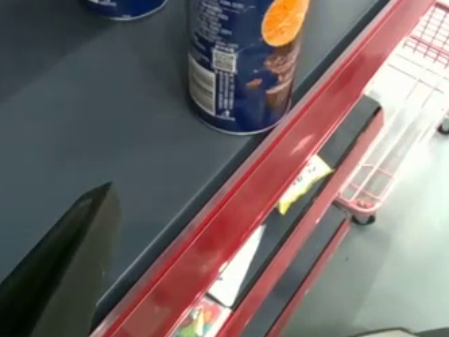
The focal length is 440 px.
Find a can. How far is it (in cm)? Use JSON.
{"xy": [247, 4], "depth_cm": 20.1}
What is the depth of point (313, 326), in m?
1.17
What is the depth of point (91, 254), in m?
0.10
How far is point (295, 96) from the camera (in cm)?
29.1
